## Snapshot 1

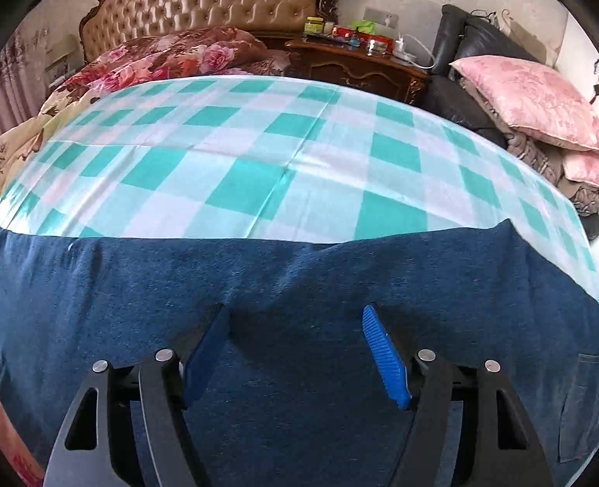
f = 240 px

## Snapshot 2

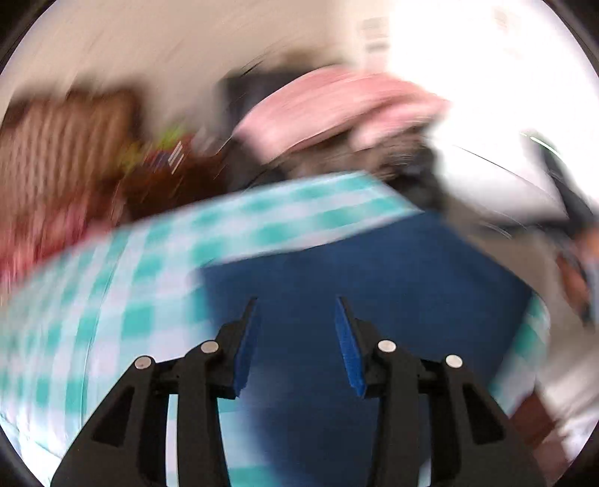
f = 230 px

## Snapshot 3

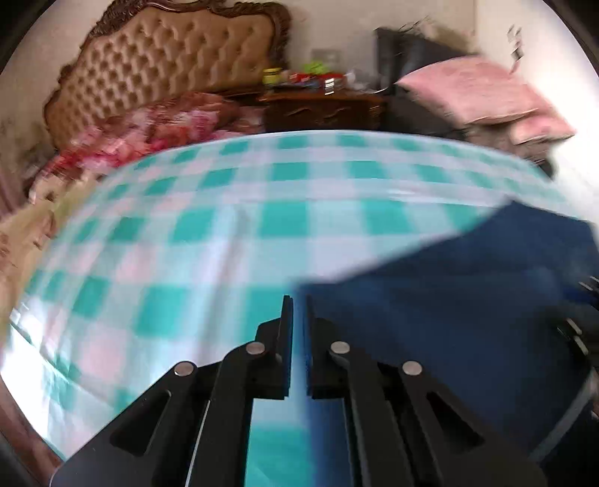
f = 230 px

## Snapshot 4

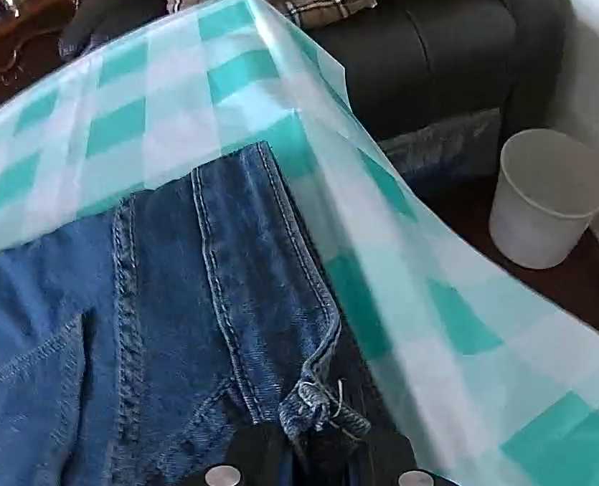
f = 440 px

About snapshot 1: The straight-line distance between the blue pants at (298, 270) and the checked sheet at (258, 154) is 13.1 cm.
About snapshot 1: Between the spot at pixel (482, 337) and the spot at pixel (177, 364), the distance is 15.4 cm.
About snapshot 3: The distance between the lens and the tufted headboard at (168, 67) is 91.0 cm.
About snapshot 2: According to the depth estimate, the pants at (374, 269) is 21.9 cm from the camera.
